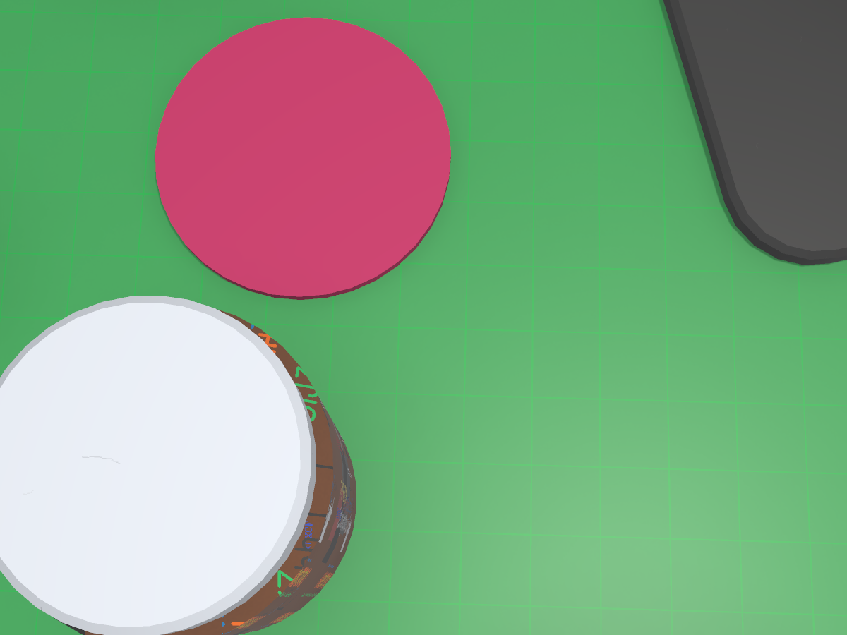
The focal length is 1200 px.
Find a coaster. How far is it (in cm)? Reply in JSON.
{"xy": [303, 158], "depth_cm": 36.7}
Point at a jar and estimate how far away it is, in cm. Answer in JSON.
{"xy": [167, 473], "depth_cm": 24.0}
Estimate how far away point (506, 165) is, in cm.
37.0
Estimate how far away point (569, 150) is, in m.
0.371
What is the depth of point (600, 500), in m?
0.347
